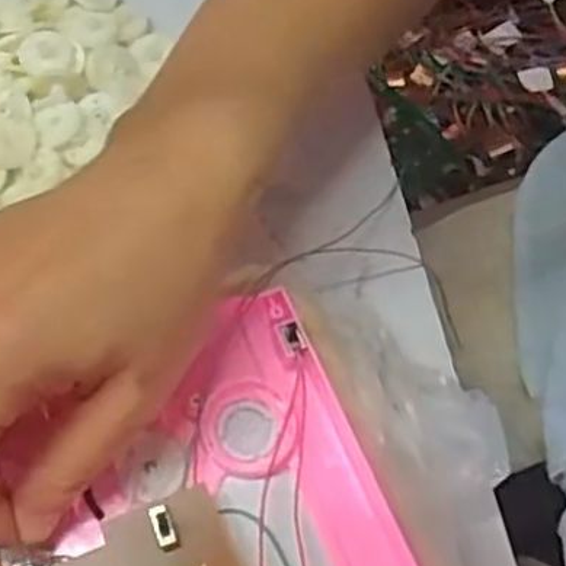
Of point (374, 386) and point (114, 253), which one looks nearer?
point (114, 253)

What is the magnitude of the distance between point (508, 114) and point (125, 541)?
0.646m

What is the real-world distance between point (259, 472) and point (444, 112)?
23.01 inches

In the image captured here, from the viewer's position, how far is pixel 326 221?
1.247 feet

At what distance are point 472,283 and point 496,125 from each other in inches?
16.16

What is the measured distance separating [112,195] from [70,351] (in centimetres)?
5.0

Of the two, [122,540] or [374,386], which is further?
[374,386]

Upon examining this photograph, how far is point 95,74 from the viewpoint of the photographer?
1.286 feet

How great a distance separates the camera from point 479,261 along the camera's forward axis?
46.9 centimetres

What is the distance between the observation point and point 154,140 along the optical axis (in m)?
0.278

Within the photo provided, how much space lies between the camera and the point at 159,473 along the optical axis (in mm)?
302

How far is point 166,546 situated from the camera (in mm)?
282

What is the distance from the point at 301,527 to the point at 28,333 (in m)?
0.115

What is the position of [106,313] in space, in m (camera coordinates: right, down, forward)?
(-0.047, 0.008, 0.242)

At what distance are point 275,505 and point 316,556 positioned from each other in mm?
19

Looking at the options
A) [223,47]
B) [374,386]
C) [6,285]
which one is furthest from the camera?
[374,386]

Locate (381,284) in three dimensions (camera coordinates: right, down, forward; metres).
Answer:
(0.039, 0.000, 0.378)

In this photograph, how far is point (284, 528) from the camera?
29.9cm

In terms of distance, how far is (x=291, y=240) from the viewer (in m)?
0.377

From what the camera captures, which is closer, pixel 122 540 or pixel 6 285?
pixel 6 285

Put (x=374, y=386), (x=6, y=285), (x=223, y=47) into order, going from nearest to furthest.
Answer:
(x=6, y=285) < (x=223, y=47) < (x=374, y=386)

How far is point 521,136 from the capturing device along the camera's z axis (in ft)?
2.714

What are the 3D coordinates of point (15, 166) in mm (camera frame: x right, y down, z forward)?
(-111, -48, 367)
